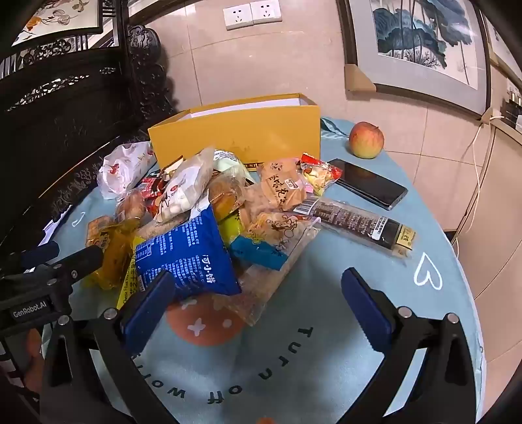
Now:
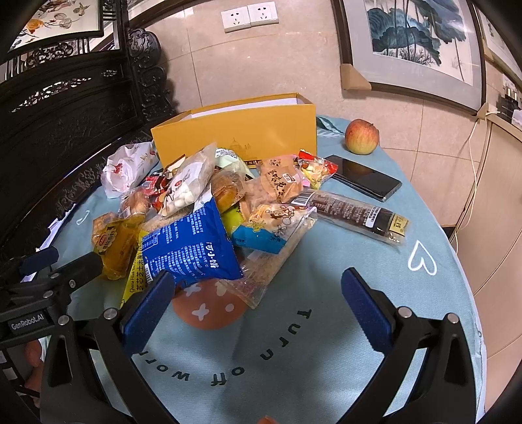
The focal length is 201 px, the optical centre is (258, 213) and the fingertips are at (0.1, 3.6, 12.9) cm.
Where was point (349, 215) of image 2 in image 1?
[355, 226]
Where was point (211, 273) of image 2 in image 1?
[207, 287]
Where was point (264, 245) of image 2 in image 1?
[264, 259]
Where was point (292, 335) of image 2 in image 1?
[292, 354]
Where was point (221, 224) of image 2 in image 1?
[218, 234]
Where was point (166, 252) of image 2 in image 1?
[160, 264]
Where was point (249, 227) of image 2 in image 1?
[248, 238]
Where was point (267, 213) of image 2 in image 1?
[268, 223]
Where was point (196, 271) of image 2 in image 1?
[191, 285]
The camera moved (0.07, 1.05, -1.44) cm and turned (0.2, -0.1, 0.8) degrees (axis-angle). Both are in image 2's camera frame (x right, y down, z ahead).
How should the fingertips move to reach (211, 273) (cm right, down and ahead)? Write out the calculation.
Same point in image 1: (207, 287)
Lens distortion: too large to triangulate
Depth by eye: about 17.4 cm
Right of the camera: about -4.3 cm
Down from the camera: about 5.5 cm
Offset = (right, down, depth) - fingertips = (-4.3, 5.5, 17.4) - (0.1, 3.6, 12.9) = (-4.4, 1.9, 4.5) cm
Between the fingers? no
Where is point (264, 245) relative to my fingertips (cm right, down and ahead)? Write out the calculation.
Same point in image 1: (264, 259)
Lens distortion: small
Corrected for the turn = (264, 259) rotated by (-0.2, 0.1, -0.8) degrees = (265, 260)
Disparity in y = 260 - 245 = 15 px
Pixels from centre = 260 - 213 = 47 px
Depth = (focal length * move down - pixels from centre * move ahead) / disparity = (201 * 1.05 - 47 * (-1.44)) / 15 = (211.05 - (-67.68)) / 15 = 278.73 / 15 = 18.6 cm
Right of the camera = (x - centre x) * depth / focal length = (264 - 258) * 18.6 / 201 = 0.6 cm
Down from the camera = (y - centre y) * depth / focal length = (245 - 213) * 18.6 / 201 = 3.0 cm
Offset = (right, down, depth) - fingertips = (0.6, 3.0, 18.6) - (0.1, 3.6, 12.9) = (0.5, -0.6, 5.7) cm
Between the fingers? no
